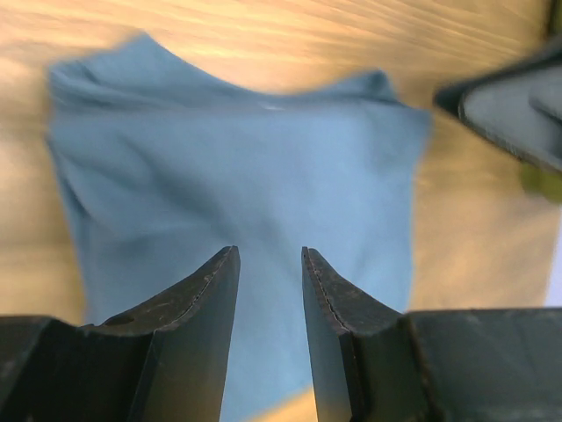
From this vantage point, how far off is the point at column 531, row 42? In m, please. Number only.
0.393
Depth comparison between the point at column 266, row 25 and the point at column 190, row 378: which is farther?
point at column 266, row 25
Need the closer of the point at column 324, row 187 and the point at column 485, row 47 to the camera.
point at column 324, row 187
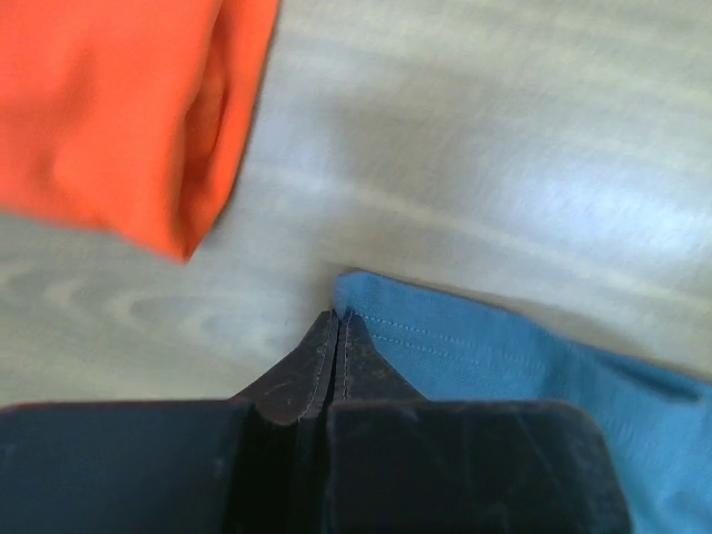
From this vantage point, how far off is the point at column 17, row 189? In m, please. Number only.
0.126
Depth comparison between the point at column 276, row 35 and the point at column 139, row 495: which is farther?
point at column 276, row 35
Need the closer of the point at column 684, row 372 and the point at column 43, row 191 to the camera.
point at column 43, row 191
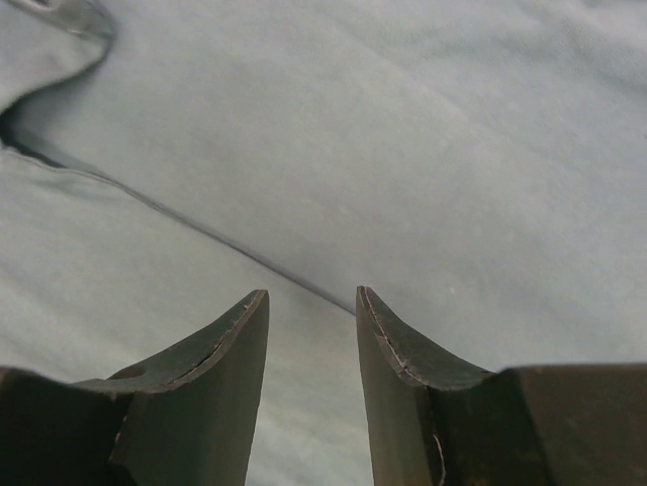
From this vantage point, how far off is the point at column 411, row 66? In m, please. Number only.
0.180
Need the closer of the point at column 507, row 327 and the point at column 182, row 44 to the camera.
point at column 182, row 44
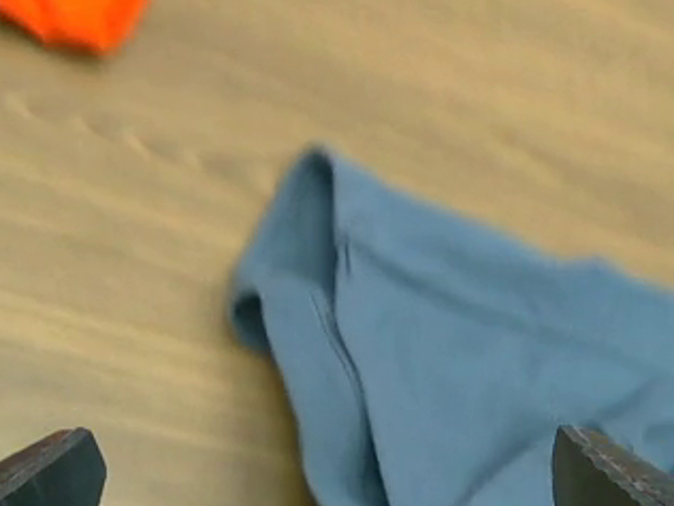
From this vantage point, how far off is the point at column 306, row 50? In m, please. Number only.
0.443
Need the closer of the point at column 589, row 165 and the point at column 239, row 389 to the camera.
point at column 239, row 389
